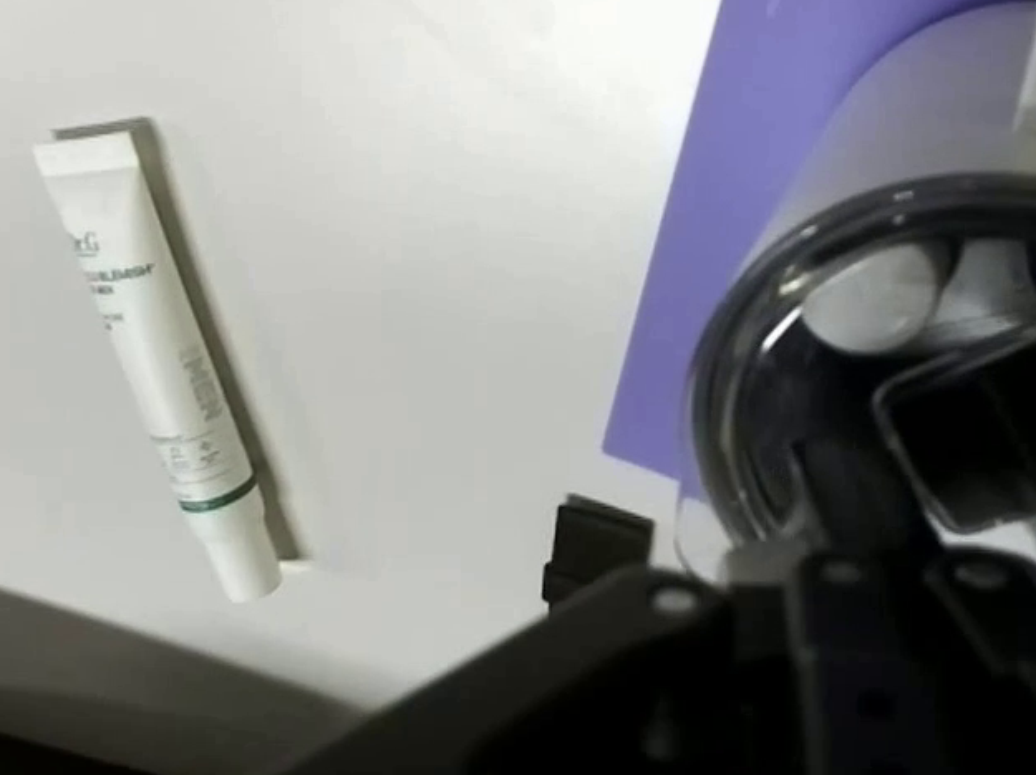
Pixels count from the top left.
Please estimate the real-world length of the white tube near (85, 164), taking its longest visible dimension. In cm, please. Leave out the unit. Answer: 14.2
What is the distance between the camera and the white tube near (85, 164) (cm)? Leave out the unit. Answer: 31.9
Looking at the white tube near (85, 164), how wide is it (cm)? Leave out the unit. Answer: 2.3
